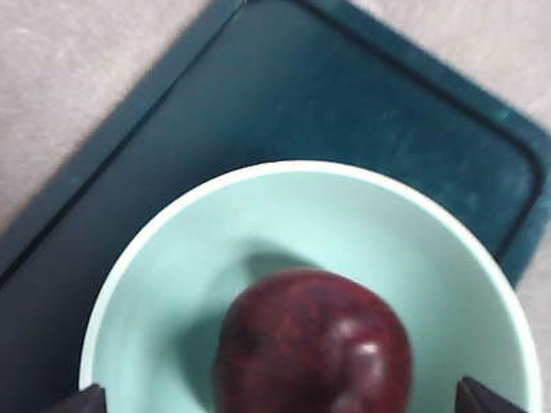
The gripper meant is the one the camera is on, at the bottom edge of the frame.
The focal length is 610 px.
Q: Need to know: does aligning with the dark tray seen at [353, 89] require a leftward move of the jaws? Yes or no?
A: No
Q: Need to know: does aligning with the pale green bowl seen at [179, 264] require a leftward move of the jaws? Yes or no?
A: Yes
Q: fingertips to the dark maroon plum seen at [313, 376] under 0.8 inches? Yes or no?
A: No
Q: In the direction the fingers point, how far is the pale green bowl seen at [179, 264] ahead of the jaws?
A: Approximately 7.4 centimetres
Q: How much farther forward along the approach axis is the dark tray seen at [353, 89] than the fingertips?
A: Approximately 15.9 centimetres
